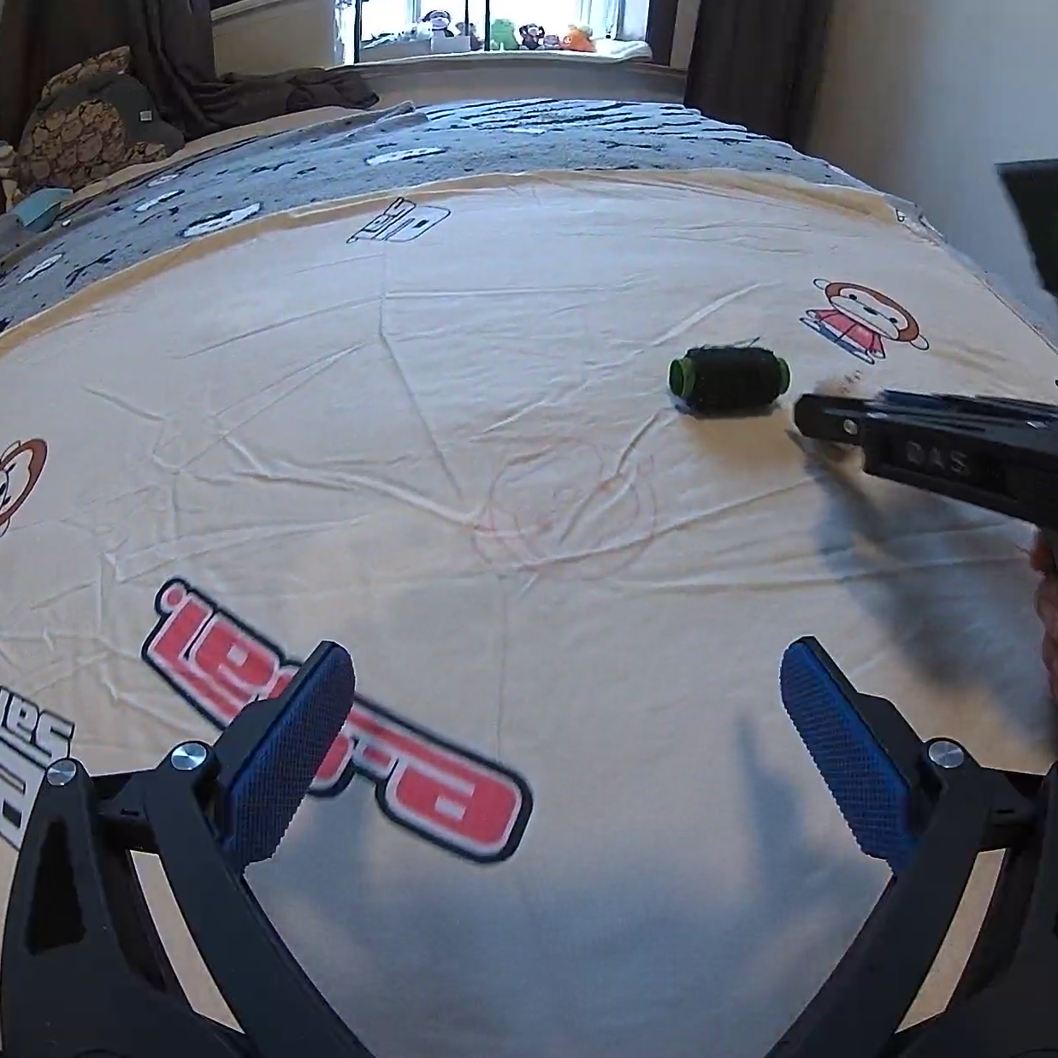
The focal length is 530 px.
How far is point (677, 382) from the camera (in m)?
0.222
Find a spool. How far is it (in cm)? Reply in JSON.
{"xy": [729, 381], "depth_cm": 21.5}
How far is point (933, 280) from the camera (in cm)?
37.9
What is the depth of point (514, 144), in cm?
52.9
